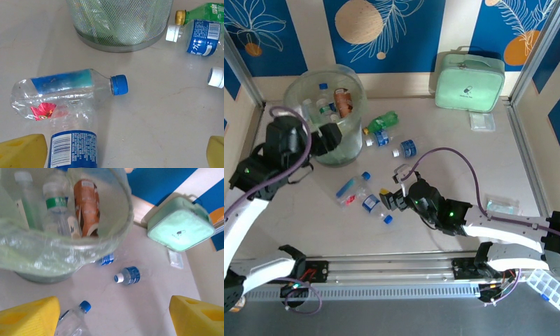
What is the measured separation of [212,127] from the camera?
26.6cm

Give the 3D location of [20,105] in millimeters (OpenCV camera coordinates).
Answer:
(-124, 30, 266)

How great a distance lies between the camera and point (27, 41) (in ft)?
1.380

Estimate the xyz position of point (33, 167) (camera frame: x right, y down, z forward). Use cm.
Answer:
(-3.5, 3.7, 8.7)

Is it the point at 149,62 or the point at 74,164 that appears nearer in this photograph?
the point at 74,164

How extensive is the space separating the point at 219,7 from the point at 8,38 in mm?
449

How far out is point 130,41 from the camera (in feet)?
1.153

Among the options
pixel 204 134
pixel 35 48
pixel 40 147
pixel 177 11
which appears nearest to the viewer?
pixel 40 147

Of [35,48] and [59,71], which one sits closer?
[59,71]

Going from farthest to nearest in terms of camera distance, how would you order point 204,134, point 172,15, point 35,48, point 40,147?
point 172,15, point 35,48, point 204,134, point 40,147

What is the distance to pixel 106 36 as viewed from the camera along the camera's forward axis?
35.2 centimetres

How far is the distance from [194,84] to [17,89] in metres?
0.276

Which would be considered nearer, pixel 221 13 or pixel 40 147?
pixel 40 147

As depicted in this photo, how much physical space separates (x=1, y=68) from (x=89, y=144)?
263 millimetres

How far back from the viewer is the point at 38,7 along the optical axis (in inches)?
19.91

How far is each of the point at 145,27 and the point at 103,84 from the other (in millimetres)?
137

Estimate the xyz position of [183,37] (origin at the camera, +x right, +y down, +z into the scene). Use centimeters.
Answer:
(13.1, -8.5, 33.3)

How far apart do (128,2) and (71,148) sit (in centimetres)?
22.1

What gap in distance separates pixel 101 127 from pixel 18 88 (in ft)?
0.427

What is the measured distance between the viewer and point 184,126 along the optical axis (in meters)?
0.270

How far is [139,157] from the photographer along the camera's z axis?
0.824 feet

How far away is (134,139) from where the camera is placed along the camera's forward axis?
267 millimetres

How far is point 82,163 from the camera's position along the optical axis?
8.00 inches
